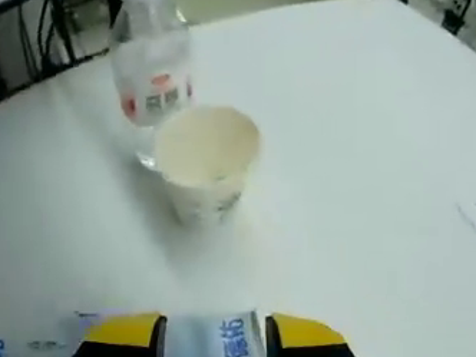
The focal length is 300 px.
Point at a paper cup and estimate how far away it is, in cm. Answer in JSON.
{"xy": [208, 145], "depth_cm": 20.5}
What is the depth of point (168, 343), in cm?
18.1
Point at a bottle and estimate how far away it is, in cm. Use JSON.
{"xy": [151, 36], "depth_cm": 17.7}
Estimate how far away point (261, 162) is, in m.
0.287
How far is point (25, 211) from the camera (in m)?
0.251
